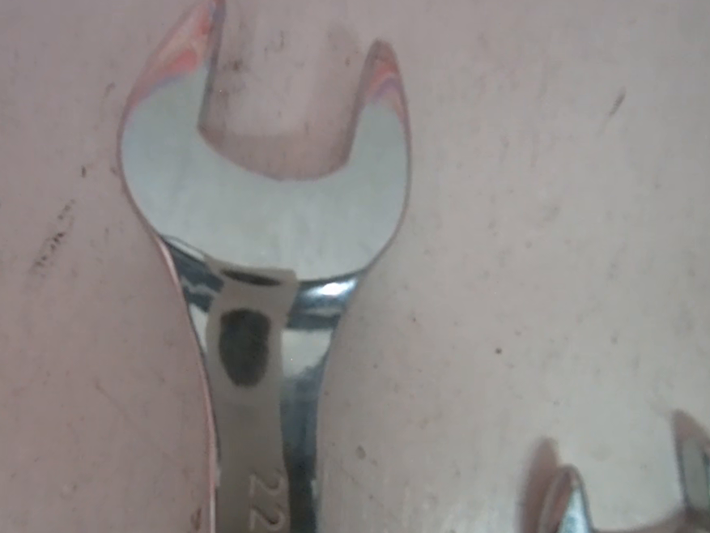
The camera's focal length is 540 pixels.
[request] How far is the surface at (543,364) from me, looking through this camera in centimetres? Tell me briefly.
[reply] About 9.7 cm from the camera.
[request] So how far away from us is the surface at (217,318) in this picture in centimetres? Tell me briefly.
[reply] 8.2 cm or so.
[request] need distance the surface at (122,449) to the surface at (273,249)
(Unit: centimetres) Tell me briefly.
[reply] Roughly 4.4 cm in a straight line.
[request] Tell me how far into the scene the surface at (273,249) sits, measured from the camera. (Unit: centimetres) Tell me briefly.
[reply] It's about 8.4 cm away.
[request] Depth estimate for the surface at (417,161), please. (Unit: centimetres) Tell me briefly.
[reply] The surface at (417,161) sits about 9.6 cm away.
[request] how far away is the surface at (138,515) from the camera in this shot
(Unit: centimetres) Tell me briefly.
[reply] It's roughly 8.9 cm from the lens.
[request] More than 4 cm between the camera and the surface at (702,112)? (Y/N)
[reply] Y
